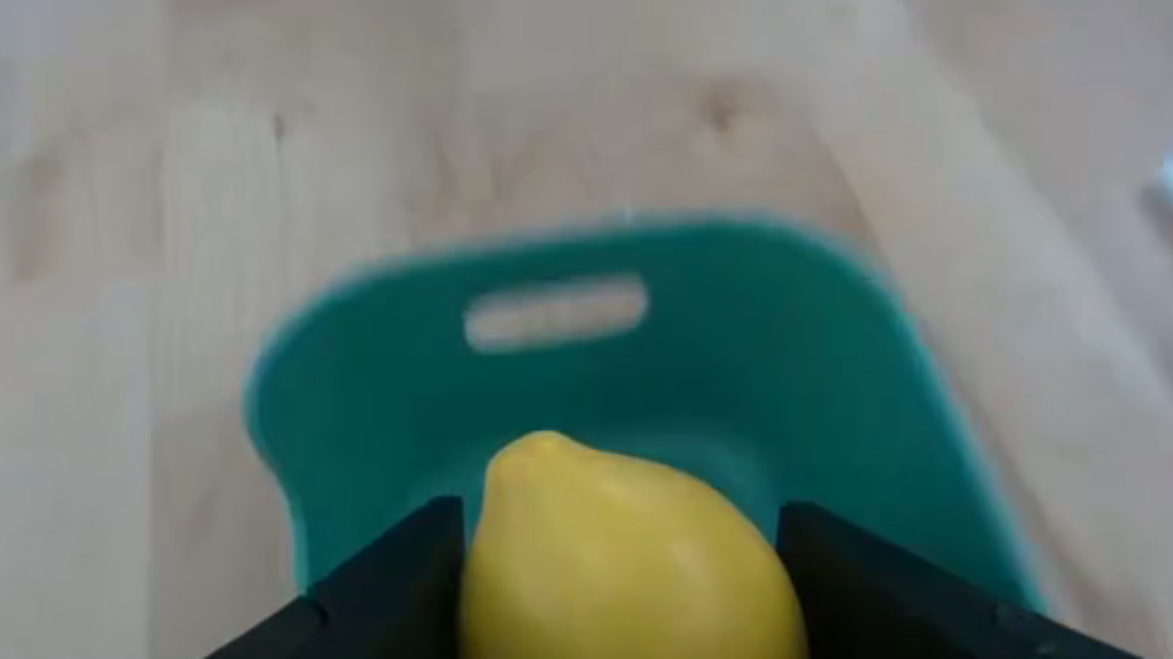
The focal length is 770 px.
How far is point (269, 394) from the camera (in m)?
0.118
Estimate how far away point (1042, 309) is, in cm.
18.7
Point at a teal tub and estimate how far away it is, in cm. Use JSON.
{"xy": [891, 403], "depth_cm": 12.7}
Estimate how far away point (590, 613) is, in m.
0.085
